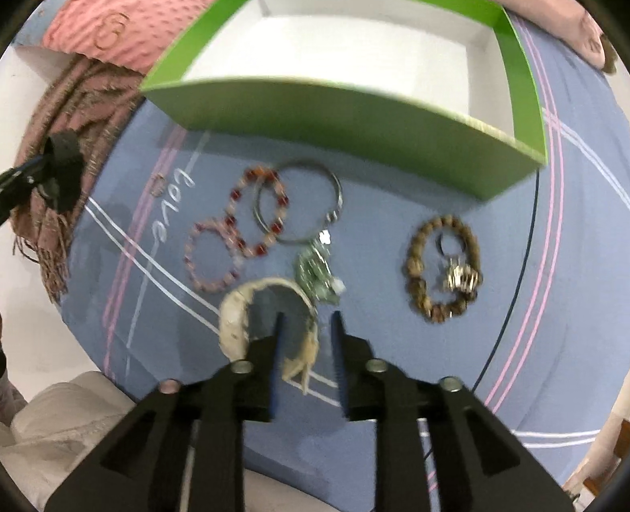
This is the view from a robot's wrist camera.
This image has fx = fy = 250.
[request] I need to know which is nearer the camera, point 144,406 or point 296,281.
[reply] point 144,406
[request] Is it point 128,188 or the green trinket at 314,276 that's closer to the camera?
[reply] the green trinket at 314,276
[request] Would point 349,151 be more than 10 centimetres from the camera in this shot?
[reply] yes
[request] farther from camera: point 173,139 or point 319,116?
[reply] point 173,139
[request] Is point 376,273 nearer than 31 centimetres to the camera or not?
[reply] yes
